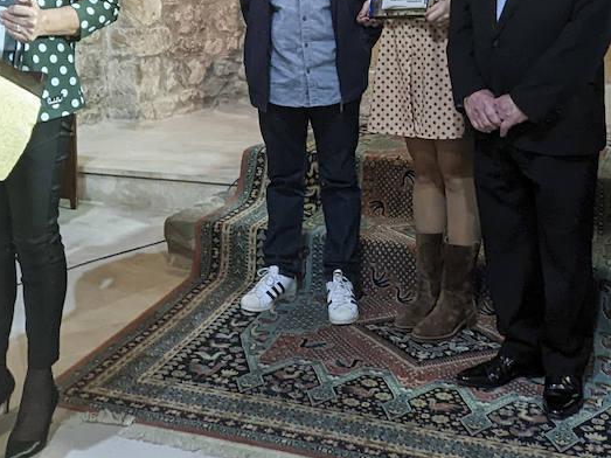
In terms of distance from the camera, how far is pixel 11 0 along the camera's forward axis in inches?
84.0

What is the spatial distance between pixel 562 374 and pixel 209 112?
13.8ft

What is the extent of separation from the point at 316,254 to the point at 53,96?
5.10 ft

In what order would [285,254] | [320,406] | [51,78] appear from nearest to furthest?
[51,78]
[320,406]
[285,254]

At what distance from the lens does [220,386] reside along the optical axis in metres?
2.79

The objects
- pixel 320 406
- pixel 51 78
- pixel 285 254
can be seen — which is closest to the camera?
pixel 51 78

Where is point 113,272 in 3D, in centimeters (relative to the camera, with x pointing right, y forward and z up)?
(-72, 380, -16)

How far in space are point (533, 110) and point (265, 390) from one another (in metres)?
1.02

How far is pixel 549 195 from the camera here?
8.32ft

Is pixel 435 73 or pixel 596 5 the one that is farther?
pixel 435 73

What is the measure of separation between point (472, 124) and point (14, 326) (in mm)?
1566

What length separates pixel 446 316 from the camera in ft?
10.1

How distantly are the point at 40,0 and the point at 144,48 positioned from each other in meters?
3.94

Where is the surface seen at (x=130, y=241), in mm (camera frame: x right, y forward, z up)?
(-725, 4204, -48)

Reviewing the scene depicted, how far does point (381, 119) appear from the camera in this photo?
2994 millimetres

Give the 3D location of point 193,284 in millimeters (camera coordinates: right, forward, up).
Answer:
(-402, 3658, -194)

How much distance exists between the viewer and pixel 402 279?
11.5 feet

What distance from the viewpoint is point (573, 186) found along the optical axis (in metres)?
2.52

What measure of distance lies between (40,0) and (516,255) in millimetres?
1360

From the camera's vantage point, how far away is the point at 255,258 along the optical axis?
3.70 meters

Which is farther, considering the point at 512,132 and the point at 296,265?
the point at 296,265

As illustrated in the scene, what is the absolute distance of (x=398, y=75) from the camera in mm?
2952
